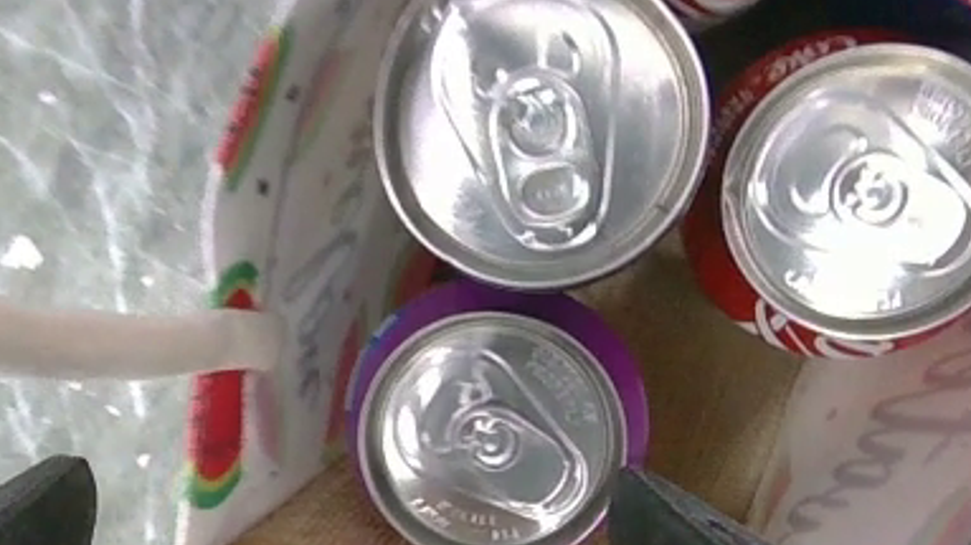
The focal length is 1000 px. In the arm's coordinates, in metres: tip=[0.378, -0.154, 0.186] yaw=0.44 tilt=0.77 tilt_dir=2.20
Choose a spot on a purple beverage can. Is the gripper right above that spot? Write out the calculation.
Purple beverage can: pixel (503, 432)
Spot straight below the gripper: (420, 415)
Gap right in the picture ~ 0.018 m
Gap up in the picture ~ -0.003 m
Picture right, in the arm's axes = (cos(yaw), sin(yaw)) = (cos(0.44), sin(0.44)) = (0.905, 0.426)
Picture up, in the arm's axes = (-sin(yaw), cos(yaw)) = (-0.426, 0.905)
Move = gap right * picture right + gap up * picture up = 0.018 * (0.905, 0.426) + (-0.003) * (-0.426, 0.905) = (0.018, 0.005) m
Goal = tip + move = (0.378, -0.154) + (0.018, 0.005) = (0.396, -0.149) m
Length of the move = sqrt(0.018**2 + 0.005**2) = 0.019 m
Lined up (within 0.02 m)? 0.019 < 0.02, so yes
